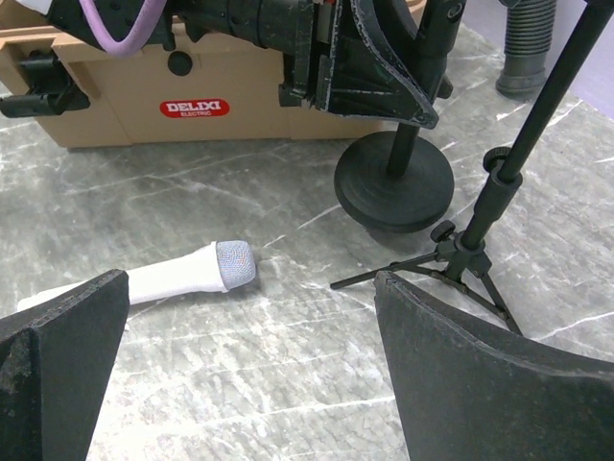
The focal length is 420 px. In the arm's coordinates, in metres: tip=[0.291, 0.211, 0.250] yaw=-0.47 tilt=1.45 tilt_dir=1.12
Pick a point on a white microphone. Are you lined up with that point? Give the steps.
White microphone: pixel (217, 268)
Going straight down, the gripper lands at: (291, 406)
Offset right in the picture ≈ -0.061 m
Offset up in the picture ≈ 0.109 m
Picture right, in the arm's axes = (cos(yaw), sin(yaw)) = (cos(-0.47), sin(-0.47)) = (0.892, -0.453)
Picture up, in the arm's axes = (-sin(yaw), cos(yaw)) = (0.453, 0.892)
Move = offset right · picture right + offset up · picture up = -0.061 · (0.892, -0.453) + 0.109 · (0.453, 0.892) = (-0.005, 0.125) m
New position = tip + move = (0.291, 0.211) + (-0.005, 0.125) = (0.286, 0.336) m
Distance to move = √((-0.005)² + 0.125²) = 0.125 m
Lined up (within 0.02 m)? 0.125 ≥ 0.02, so no
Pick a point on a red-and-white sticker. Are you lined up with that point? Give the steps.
Red-and-white sticker: pixel (197, 108)
Going straight down, the gripper lands at: (291, 406)
Offset right in the picture ≈ -0.091 m
Offset up in the picture ≈ 0.297 m
Picture right, in the arm's axes = (cos(yaw), sin(yaw)) = (cos(-0.47), sin(-0.47)) = (0.892, -0.453)
Picture up, in the arm's axes = (-sin(yaw), cos(yaw)) = (0.453, 0.892)
Move = offset right · picture right + offset up · picture up = -0.091 · (0.892, -0.453) + 0.297 · (0.453, 0.892) = (0.053, 0.306) m
New position = tip + move = (0.291, 0.211) + (0.053, 0.306) = (0.344, 0.517) m
Distance to move = √(0.053² + 0.306²) = 0.311 m
Lined up (within 0.02 m)? 0.311 ≥ 0.02, so no
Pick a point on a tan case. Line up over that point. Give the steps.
Tan case: pixel (231, 61)
Going straight down, the gripper lands at: (291, 406)
Offset right in the picture ≈ -0.041 m
Offset up in the picture ≈ 0.283 m
Picture right, in the arm's axes = (cos(yaw), sin(yaw)) = (cos(-0.47), sin(-0.47)) = (0.892, -0.453)
Picture up, in the arm's axes = (-sin(yaw), cos(yaw)) = (0.453, 0.892)
Move = offset right · picture right + offset up · picture up = -0.041 · (0.892, -0.453) + 0.283 · (0.453, 0.892) = (0.092, 0.271) m
New position = tip + move = (0.291, 0.211) + (0.092, 0.271) = (0.383, 0.482) m
Distance to move = √(0.092² + 0.271²) = 0.286 m
Lined up already (within 0.02 m)? 0.286 ≥ 0.02, so no
